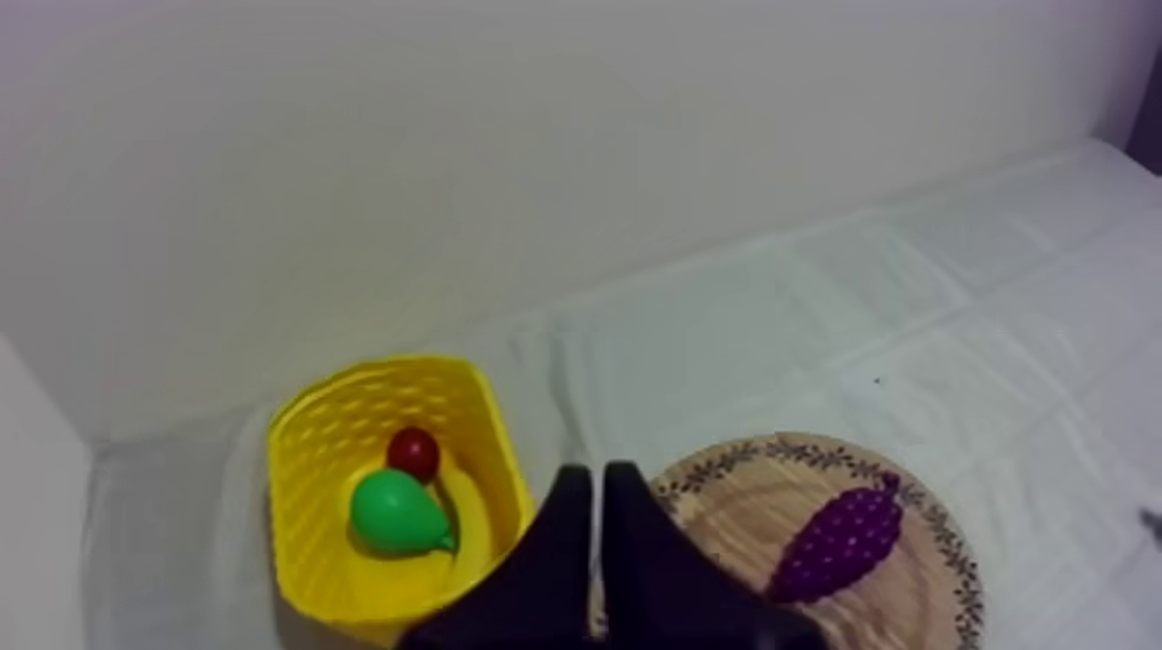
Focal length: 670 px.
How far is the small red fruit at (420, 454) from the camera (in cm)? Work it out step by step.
Actual span ≈ 4.7 cm
Edge pixels: (391, 441), (438, 463)
Apparent span = √((438 - 391)² + (463 - 441)²) = 52 px
Distance from the camera = focal length × actual span / apparent span = 670 × 4.7 / 52 = 60.6 cm
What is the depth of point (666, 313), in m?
0.742
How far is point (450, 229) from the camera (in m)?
0.649
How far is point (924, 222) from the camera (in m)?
0.800
